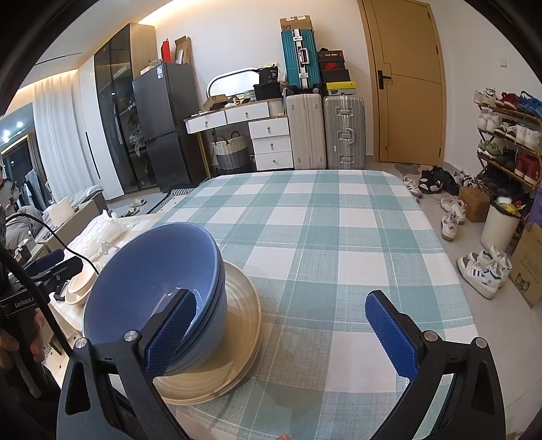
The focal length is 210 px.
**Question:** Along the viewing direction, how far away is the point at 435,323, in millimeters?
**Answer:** approx. 203mm

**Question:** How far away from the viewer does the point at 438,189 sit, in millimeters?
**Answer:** approx. 1433mm

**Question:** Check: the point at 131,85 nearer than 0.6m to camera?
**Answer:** no

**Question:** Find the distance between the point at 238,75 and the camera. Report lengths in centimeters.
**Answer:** approx. 179.5cm

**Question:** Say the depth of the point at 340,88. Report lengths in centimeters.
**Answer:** approx. 151.5cm

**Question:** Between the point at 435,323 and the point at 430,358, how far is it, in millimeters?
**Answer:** approx. 235mm

